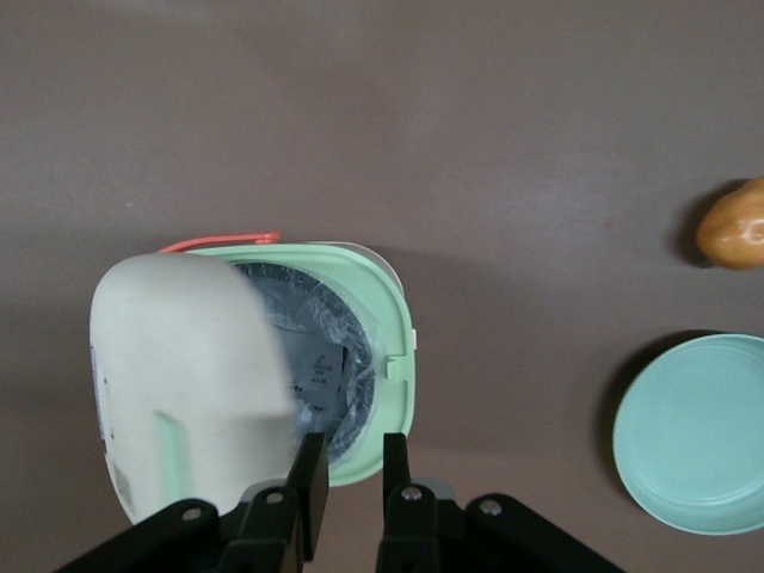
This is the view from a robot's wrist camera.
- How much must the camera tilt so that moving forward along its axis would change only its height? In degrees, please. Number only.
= 8
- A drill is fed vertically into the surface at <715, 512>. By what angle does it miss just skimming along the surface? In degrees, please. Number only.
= 67
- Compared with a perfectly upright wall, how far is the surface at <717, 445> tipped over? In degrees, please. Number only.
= 90
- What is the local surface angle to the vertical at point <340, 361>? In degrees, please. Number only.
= 81
